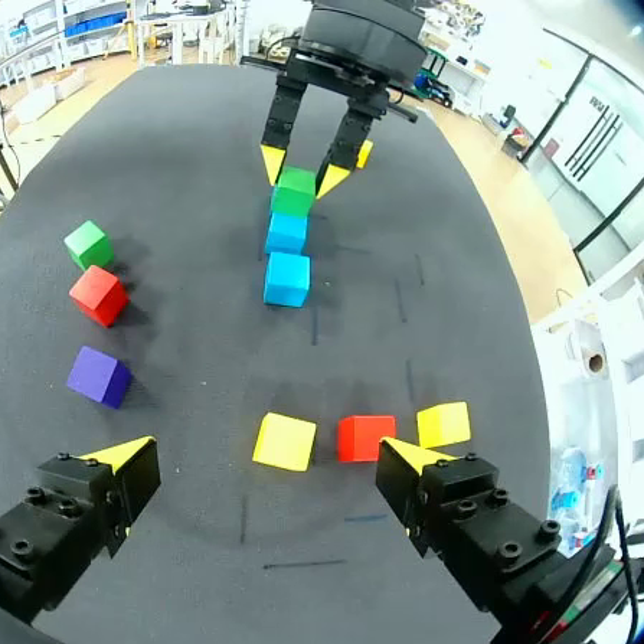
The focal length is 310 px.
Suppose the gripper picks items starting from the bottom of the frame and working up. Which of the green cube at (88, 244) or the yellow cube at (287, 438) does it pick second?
the green cube

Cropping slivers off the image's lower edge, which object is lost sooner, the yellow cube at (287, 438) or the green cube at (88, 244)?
the yellow cube

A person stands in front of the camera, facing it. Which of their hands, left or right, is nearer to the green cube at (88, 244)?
right

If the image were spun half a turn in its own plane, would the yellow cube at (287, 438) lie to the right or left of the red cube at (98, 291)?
left

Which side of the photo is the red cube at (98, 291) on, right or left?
left

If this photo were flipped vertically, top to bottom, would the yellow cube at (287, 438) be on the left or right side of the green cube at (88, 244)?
right

